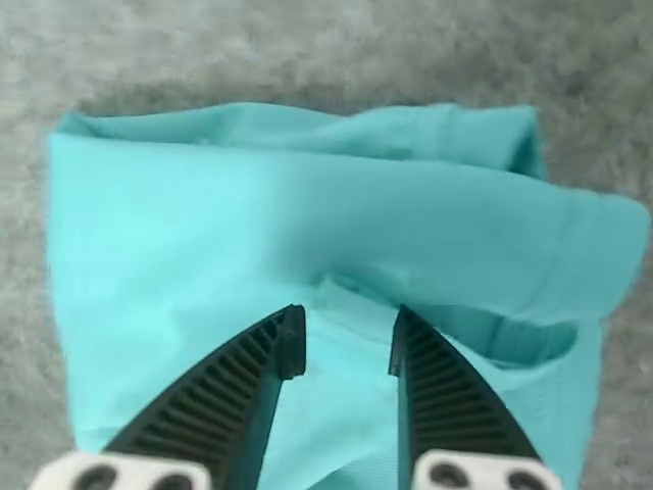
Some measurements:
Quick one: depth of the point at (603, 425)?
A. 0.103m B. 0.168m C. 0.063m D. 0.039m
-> B.
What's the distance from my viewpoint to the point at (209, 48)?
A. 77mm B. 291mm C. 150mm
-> C.
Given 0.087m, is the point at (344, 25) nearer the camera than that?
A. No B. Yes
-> A.
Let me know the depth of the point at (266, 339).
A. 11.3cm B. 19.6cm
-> A.
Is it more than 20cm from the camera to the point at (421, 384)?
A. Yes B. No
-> B.
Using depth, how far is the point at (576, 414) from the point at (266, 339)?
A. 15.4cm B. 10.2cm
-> B.
